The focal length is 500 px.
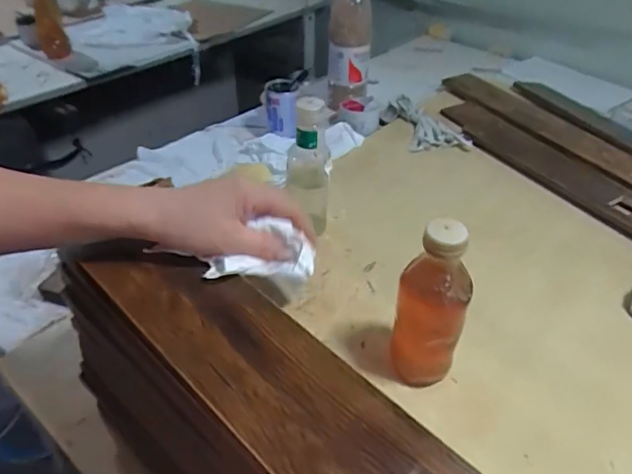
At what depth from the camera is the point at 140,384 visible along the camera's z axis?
405 mm

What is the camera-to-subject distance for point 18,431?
1186 millimetres

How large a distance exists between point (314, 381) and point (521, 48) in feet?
4.060

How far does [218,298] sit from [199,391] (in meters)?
0.081

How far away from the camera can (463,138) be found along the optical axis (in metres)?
0.967

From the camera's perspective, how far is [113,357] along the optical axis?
42.7cm

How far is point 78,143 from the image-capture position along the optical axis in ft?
5.519

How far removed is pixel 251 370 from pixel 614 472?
0.403 meters

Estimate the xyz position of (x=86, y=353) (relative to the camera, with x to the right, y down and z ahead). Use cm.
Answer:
(-21.9, 11.1, 48.1)

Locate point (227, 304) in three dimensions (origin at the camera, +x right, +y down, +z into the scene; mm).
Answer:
(-66, 51, 378)

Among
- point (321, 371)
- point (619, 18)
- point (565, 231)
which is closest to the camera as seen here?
point (321, 371)

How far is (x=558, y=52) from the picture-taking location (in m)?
1.232

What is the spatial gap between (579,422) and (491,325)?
0.449ft

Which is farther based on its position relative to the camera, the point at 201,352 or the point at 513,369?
the point at 513,369

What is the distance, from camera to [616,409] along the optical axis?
1.785 feet

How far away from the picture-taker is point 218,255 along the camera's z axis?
1.308 feet

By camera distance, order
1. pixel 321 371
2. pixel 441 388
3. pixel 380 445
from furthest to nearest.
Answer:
1. pixel 441 388
2. pixel 321 371
3. pixel 380 445

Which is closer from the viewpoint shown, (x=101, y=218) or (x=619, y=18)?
(x=101, y=218)

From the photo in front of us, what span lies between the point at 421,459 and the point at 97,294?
0.265 metres

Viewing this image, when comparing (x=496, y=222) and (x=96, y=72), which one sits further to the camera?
(x=96, y=72)

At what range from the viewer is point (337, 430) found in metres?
0.298

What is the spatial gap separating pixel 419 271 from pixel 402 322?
2.69 inches

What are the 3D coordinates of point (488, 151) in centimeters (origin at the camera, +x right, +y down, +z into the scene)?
(31.9, -15.8, 93.4)
